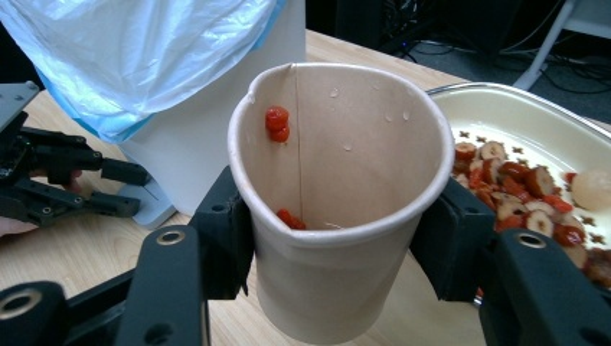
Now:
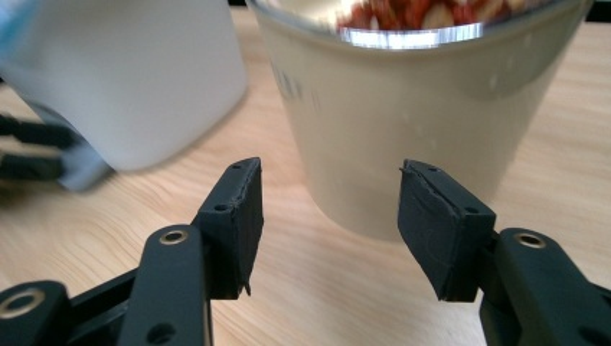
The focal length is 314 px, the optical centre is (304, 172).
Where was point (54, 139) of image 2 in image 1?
[132, 177]
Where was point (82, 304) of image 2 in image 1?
on the gripper
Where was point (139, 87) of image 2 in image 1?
[220, 160]
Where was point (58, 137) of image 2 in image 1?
[136, 176]
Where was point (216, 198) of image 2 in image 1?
on the gripper
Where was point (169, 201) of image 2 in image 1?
hidden
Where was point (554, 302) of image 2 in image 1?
on the gripper
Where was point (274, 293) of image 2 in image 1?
out of view
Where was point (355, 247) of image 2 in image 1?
out of view
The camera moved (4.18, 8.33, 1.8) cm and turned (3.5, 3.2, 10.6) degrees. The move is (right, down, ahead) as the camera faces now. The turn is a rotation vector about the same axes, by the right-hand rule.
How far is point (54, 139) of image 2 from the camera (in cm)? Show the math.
Match in image 1: (132, 177)
Lens distortion: small
With the camera's turn undone = (132, 177) rotated by (-3.5, -3.2, -10.6) degrees = (113, 231)
Parallax in y = 231 - 139 = 92 px
Pixels from centre = 231 - 172 = 59 px
Depth = (focal length · move down - pixels from centre · move ahead) / parallax = (314 · 8.33 - 59 · 1.8) / 92 = (2615.62 - 106.2) / 92 = 2509.42 / 92 = 27.3 cm
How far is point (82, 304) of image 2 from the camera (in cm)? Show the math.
Match in image 1: it moves with the camera, so can't triangulate
Depth by eye ≈ 6.2 cm
